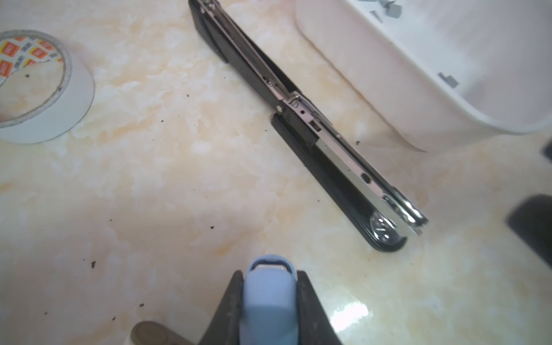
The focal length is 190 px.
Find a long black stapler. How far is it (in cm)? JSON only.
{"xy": [382, 213], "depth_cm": 14.6}
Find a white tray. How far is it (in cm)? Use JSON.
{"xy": [484, 42], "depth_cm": 20.8}
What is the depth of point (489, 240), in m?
0.173
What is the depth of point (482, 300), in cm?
15.9
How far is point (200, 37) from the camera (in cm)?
21.0
